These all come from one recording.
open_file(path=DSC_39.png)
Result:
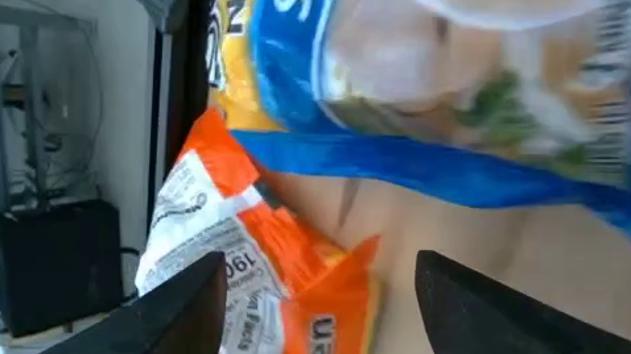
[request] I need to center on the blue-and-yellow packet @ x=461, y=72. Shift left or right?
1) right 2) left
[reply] 1)
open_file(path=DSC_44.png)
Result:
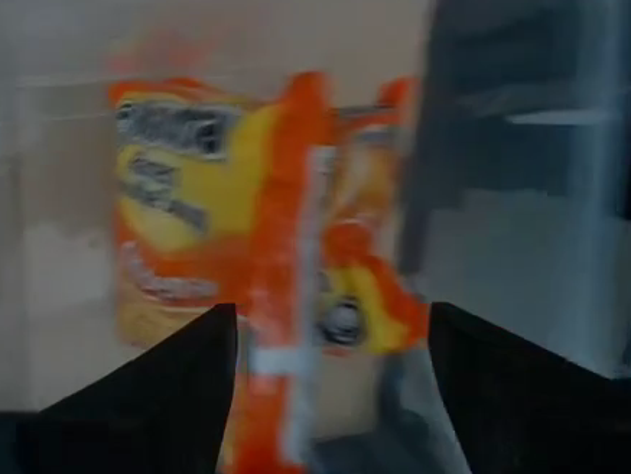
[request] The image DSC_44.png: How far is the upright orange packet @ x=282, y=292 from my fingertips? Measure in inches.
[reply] 0.9 in
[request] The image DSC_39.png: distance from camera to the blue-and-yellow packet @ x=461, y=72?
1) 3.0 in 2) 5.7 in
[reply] 1)
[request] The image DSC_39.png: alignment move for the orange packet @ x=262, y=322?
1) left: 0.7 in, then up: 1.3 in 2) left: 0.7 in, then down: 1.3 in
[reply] 2)
